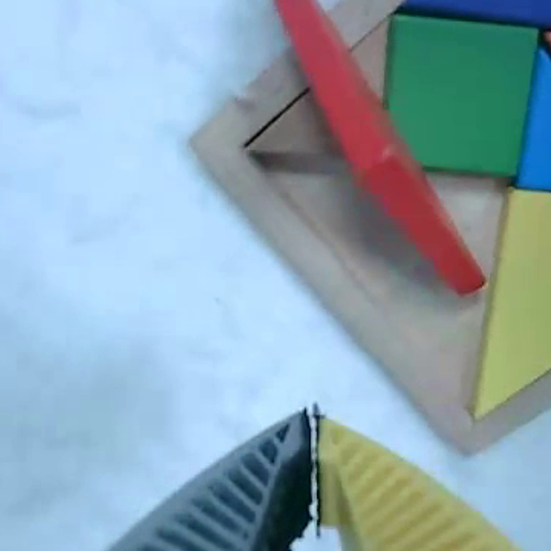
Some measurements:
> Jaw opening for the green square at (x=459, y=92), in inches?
about 1.4 in
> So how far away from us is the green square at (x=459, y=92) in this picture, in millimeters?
about 172 mm
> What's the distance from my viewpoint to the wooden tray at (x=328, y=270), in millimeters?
about 198 mm
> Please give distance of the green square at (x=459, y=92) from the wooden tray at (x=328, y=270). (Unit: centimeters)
about 6.0 cm
